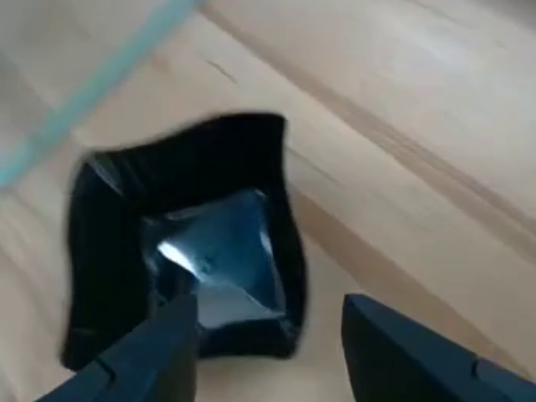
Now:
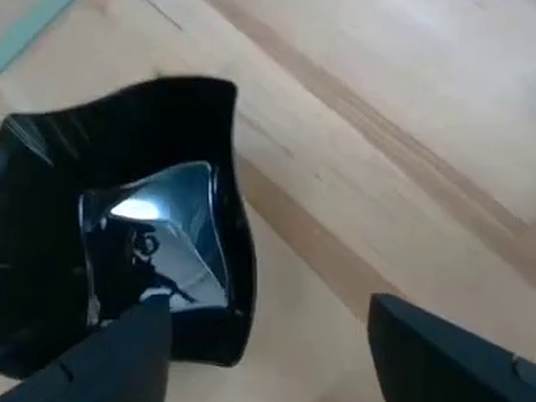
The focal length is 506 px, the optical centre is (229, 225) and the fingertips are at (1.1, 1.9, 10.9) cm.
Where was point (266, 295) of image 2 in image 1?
[319, 308]
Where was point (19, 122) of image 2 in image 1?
[98, 158]
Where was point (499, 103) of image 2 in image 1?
[523, 129]
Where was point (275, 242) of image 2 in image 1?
[327, 262]
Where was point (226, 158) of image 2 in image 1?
[278, 185]
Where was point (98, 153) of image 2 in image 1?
[163, 185]
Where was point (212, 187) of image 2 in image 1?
[264, 212]
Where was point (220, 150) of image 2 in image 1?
[271, 177]
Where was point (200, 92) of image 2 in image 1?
[253, 127]
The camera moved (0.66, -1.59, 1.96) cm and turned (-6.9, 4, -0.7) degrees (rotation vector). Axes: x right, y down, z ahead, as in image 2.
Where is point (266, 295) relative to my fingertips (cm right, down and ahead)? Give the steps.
Match in image 1: (319, 308)
Lens distortion: small
With the camera's turn undone = (319, 308) rotated by (6.9, -4, 0.7) degrees = (281, 247)
Shift in y = 247 - 295 = -48 px
Pixels from centre = 247 - 225 = 22 px
Depth = (focal length * move down - pixels from centre * move ahead) / shift = (506 * (-1.59) - 22 * 1.96) / (-48) = (-804.54 - 43.12) / (-48) = -847.66 / (-48) = 17.7 cm
Right of the camera = (x - centre x) * depth / focal length = (266 - 229) * 17.7 / 506 = 1.3 cm
Down from the camera = (y - centre y) * depth / focal length = (295 - 225) * 17.7 / 506 = 2.4 cm
From the fingertips = (right, down, depth) - fingertips = (1.3, 2.4, 17.7) - (1.1, 1.9, 10.9) = (0.2, 0.5, 6.8) cm
Is that point where the fingertips would close? no
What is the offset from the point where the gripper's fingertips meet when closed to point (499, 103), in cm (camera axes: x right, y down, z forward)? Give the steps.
Match in image 1: (523, 129)
Lens distortion: small
With the camera's turn undone = (523, 129) rotated by (6.9, -4, 0.7) degrees = (487, 72)
Shift in y = 72 - 103 = -31 px
Pixels from centre = 72 - 225 = -153 px
Depth = (focal length * move down - pixels from centre * move ahead) / shift = (506 * (-1.59) - (-153) * 1.96) / (-31) = (-804.54 - (-299.88)) / (-31) = -504.66 / (-31) = 16.3 cm
Right of the camera = (x - centre x) * depth / focal length = (499 - 229) * 16.3 / 506 = 8.7 cm
Down from the camera = (y - centre y) * depth / focal length = (103 - 225) * 16.3 / 506 = -3.9 cm
From the fingertips = (right, down, depth) - fingertips = (8.7, -3.9, 16.3) - (1.1, 1.9, 10.9) = (7.6, -5.8, 5.4) cm
Is that point where the fingertips would close? no
